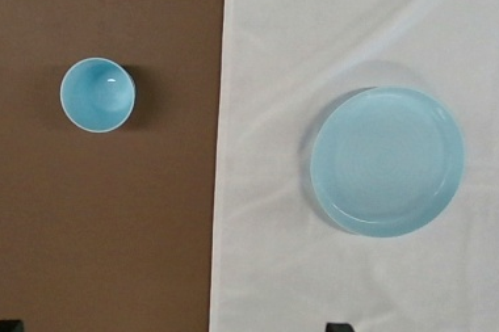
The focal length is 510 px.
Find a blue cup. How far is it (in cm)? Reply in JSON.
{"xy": [95, 91], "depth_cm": 58.2}
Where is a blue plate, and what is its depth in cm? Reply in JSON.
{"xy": [388, 160], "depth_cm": 61.4}
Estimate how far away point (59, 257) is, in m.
0.639
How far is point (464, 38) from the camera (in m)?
0.591
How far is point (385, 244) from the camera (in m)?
0.639
